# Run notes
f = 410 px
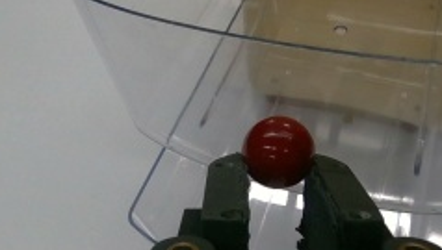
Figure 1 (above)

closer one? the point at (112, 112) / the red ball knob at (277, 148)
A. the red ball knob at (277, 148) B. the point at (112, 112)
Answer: A
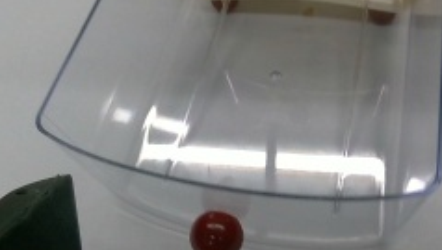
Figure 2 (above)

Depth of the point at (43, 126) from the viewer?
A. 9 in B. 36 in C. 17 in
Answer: A
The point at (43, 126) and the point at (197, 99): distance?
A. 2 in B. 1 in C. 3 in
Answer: C
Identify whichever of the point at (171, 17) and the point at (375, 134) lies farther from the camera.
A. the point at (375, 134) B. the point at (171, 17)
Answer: B
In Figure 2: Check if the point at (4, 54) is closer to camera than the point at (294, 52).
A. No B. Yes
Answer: A
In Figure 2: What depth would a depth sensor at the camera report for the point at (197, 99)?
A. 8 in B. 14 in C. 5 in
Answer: A
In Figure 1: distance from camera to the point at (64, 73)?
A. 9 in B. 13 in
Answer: B
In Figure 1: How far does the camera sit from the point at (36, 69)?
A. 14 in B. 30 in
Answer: A
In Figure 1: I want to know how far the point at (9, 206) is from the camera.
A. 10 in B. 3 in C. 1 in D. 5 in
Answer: A
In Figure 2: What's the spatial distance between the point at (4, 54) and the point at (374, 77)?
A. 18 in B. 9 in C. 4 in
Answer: B
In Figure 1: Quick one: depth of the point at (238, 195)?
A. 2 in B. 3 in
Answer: B
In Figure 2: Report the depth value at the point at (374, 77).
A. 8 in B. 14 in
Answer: A
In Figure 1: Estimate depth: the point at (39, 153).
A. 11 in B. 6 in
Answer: A
